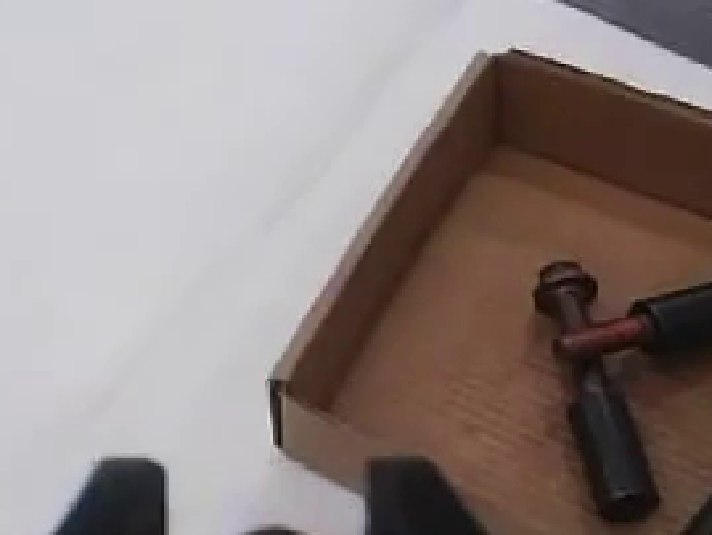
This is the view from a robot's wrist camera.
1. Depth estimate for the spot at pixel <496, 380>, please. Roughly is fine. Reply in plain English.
Maybe 0.41 meters.
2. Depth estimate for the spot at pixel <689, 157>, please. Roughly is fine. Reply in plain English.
Maybe 0.44 meters.
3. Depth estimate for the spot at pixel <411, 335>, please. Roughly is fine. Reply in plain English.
Maybe 0.42 meters.
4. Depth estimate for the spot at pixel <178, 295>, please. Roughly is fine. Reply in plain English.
Maybe 0.43 meters.
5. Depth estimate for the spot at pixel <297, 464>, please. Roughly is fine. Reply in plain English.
Maybe 0.40 meters.
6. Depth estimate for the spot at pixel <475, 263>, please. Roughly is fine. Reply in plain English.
Maybe 0.44 meters.
